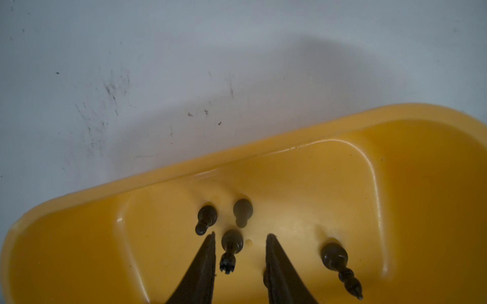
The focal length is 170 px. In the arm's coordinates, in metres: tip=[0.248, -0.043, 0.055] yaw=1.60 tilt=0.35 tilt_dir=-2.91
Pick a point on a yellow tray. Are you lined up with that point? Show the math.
Yellow tray: at (237, 155)
Where the gripper would land: (243, 209)
Error right in the picture ≈ 0.000 m
Error up in the picture ≈ 0.050 m
Picture right, in the arm's axes = (cos(yaw), sin(yaw)) = (cos(1.60), sin(1.60)) = (-0.029, 1.000)
Picture up, in the arm's axes = (-sin(yaw), cos(yaw)) = (-1.000, -0.029)
Move = error right × picture right + error up × picture up = 0.000 × (-0.029, 1.000) + 0.050 × (-1.000, -0.029) = (-0.050, -0.001) m
New position = tip + move = (0.248, -0.043) + (-0.050, -0.001) = (0.198, -0.044) m
Length of the move = √((-0.050)² + (-0.001)²) = 0.050 m
Lined up (within 0.02 m)? 0.050 ≥ 0.02, so no
